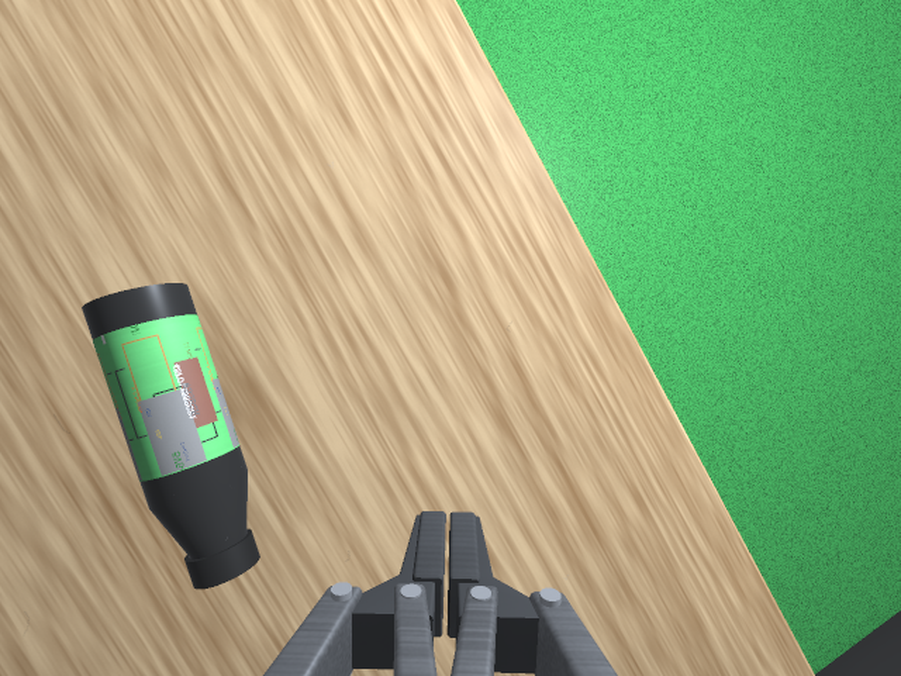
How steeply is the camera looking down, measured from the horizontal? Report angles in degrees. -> 81
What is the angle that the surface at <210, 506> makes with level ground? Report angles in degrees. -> 30
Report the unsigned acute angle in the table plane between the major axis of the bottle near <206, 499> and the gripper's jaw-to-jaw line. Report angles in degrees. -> 71
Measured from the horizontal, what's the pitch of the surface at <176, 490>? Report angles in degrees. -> 4
